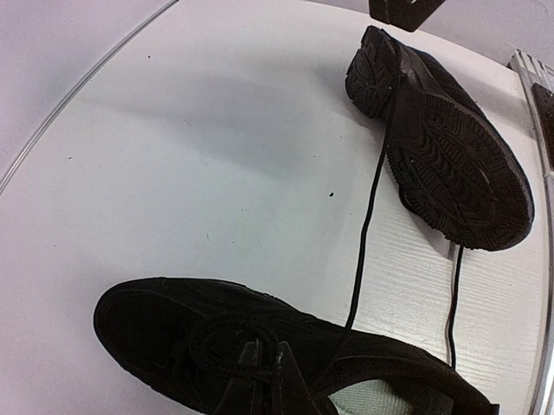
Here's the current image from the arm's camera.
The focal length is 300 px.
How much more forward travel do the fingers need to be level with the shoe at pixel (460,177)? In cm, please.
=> 13.1 centimeters.
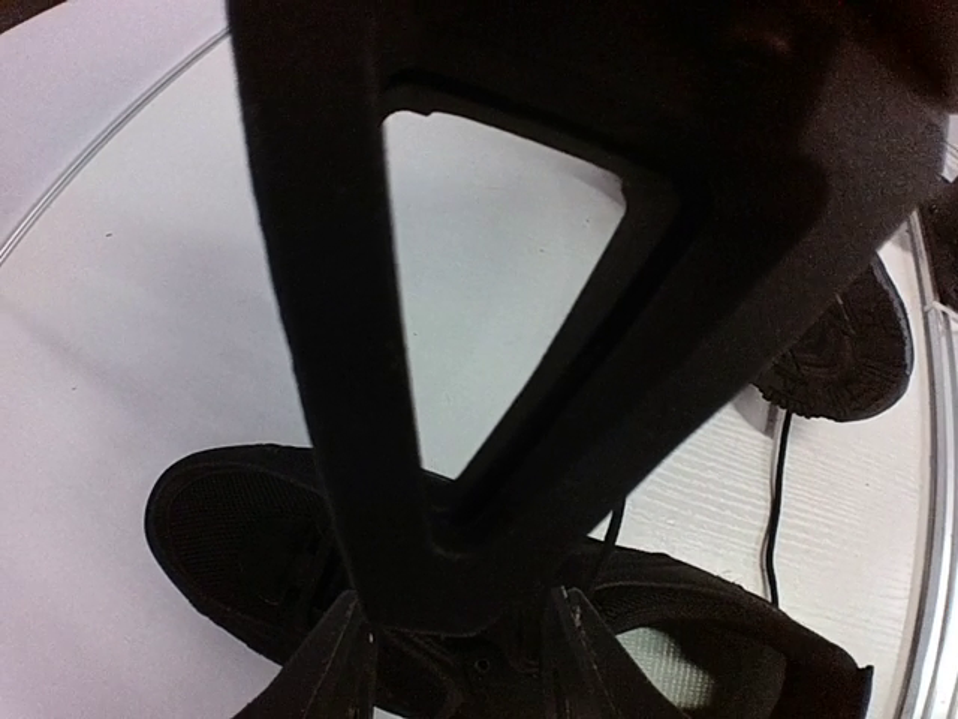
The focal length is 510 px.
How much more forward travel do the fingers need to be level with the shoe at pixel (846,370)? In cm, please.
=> 11.1 centimeters.
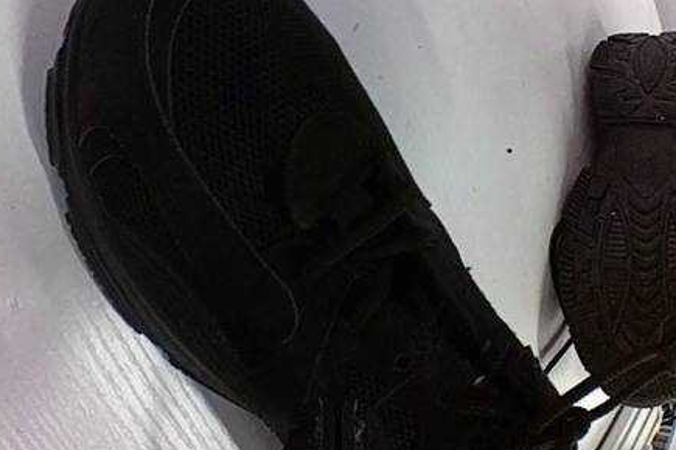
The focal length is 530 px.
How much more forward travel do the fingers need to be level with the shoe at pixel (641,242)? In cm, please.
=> 17.1 centimeters.
